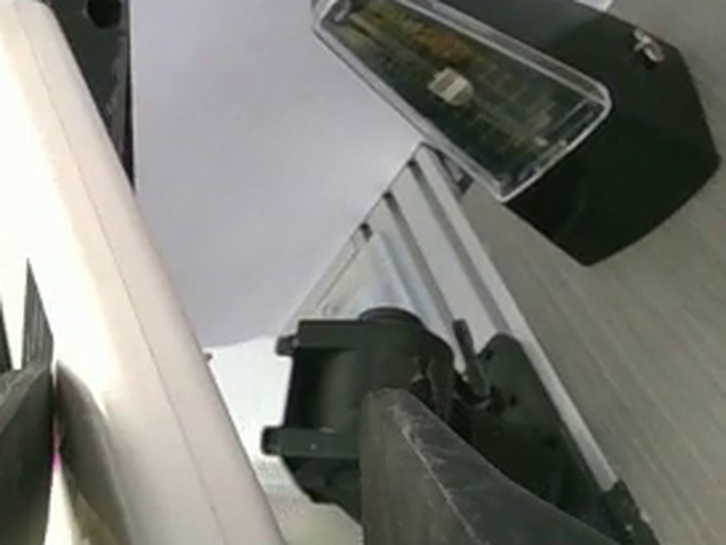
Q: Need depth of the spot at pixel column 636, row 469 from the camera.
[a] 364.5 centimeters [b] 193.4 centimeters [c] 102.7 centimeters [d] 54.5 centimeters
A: [d] 54.5 centimeters
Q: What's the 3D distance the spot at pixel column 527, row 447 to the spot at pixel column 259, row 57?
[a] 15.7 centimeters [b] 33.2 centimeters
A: [b] 33.2 centimeters
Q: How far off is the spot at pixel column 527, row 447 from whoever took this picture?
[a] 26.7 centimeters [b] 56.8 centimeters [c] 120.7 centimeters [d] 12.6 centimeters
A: [b] 56.8 centimeters
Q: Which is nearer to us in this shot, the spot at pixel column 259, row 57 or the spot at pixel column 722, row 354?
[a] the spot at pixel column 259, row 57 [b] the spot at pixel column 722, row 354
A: [b] the spot at pixel column 722, row 354
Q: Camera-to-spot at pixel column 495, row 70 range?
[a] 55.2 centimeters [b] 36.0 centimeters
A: [a] 55.2 centimeters
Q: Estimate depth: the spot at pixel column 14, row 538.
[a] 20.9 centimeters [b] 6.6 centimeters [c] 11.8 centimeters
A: [c] 11.8 centimeters
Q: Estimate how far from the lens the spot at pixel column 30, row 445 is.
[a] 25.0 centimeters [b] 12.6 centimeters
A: [b] 12.6 centimeters
